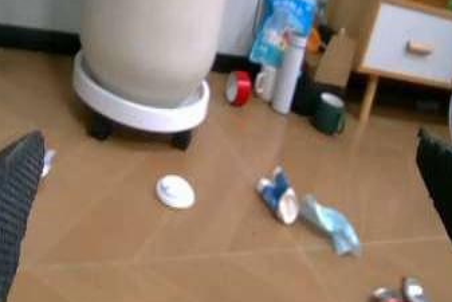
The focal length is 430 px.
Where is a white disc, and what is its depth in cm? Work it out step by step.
Position in the image: (176, 193)
Edges: (156, 191), (195, 191)
Size in pixels = 195 - 156 = 39 px
Physical size ≈ 9.6 cm
Depth = focal length * physical size / size in pixels = 430 * 9.6 / 39 = 105.8 cm
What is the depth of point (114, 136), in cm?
119.5
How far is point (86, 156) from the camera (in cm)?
108.8
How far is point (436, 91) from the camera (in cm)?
211.2
